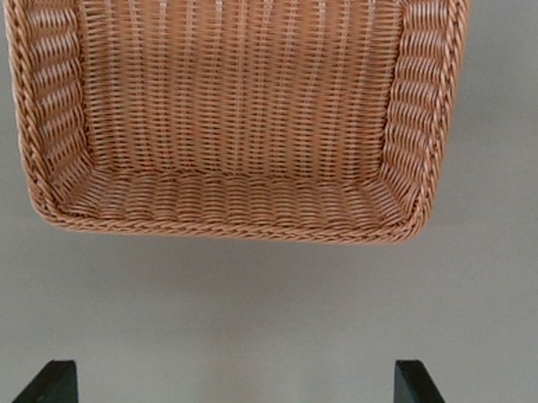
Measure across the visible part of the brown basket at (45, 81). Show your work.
Real span ≈ 34.1 cm
Opposite edges: (11, 71), (452, 102)
Apparent span = √((452 − 11)² + (102 − 71)²) = 442 px
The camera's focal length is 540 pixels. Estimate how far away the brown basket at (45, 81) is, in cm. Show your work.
Distance from the camera = focal length × real span / apparent span = 540 × 34.1 / 442 = 41.7 cm
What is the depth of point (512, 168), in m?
0.527
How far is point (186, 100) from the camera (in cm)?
48.0
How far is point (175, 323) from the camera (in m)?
0.578
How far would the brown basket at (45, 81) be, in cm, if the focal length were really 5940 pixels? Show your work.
Distance from the camera = focal length × real span / apparent span = 5940 × 34.1 / 442 = 458.3 cm
